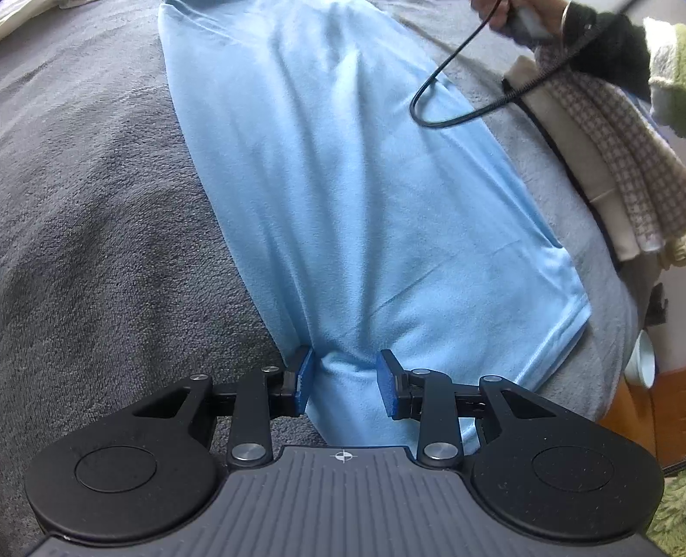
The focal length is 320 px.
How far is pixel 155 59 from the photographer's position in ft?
0.568

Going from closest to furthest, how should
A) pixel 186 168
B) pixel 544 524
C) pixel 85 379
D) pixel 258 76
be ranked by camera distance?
pixel 544 524, pixel 85 379, pixel 186 168, pixel 258 76

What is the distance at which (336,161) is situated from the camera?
18.0 centimetres

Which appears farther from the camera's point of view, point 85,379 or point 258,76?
point 258,76

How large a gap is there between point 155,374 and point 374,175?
0.159m

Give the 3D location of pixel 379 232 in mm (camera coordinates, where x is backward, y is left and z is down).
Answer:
(-173, -20, -25)

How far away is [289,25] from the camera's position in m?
0.219

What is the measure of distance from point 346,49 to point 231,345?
242 millimetres

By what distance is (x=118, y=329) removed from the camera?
0.407 ft

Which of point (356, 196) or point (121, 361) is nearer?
point (121, 361)

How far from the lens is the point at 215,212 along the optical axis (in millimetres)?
155

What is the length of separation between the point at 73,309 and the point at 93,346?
22 millimetres

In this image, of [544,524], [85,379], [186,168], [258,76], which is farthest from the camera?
[258,76]

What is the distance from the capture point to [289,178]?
0.166 m

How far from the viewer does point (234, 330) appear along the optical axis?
0.144 metres

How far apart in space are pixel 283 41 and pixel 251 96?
0.263 feet

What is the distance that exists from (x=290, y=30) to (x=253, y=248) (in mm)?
209

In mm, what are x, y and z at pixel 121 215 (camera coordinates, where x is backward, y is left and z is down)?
(-136, 114, -33)

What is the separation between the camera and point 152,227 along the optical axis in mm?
142

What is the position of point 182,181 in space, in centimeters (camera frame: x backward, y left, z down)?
(-15.3, 8.6, -5.2)

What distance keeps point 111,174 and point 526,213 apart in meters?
0.276

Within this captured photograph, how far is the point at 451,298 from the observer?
170 millimetres
